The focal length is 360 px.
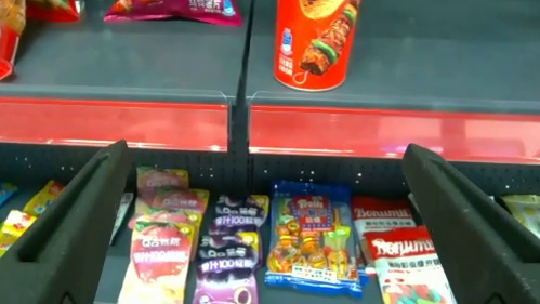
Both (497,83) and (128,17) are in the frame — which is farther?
(128,17)

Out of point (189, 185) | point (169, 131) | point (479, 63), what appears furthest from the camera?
point (189, 185)

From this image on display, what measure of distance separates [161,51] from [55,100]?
0.118 m

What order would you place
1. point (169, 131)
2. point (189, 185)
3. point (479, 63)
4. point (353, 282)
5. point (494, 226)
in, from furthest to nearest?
point (189, 185)
point (353, 282)
point (479, 63)
point (169, 131)
point (494, 226)

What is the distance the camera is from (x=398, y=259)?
0.620 m

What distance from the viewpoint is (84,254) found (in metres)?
0.085

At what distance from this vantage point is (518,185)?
792 millimetres

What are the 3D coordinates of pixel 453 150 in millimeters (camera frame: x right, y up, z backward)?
(153, 0, -305)

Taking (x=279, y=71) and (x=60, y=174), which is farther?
(x=60, y=174)

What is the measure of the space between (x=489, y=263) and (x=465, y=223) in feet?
0.040

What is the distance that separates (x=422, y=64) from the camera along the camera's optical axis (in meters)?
0.364

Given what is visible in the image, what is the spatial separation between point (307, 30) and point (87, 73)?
20.6cm

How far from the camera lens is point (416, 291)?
594 mm

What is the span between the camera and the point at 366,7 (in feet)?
1.629

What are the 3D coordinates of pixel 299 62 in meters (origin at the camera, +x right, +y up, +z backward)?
(0.024, 0.074, -0.299)

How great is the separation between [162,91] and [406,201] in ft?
1.973

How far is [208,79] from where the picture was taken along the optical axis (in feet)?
1.052

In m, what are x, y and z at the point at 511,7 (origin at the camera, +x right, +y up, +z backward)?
(0.323, 0.194, -0.508)

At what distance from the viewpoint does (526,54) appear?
0.392 m

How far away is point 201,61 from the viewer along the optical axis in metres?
0.352

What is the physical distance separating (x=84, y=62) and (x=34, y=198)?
53.6 centimetres

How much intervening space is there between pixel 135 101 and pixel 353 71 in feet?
0.658

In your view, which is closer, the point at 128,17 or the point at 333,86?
the point at 333,86
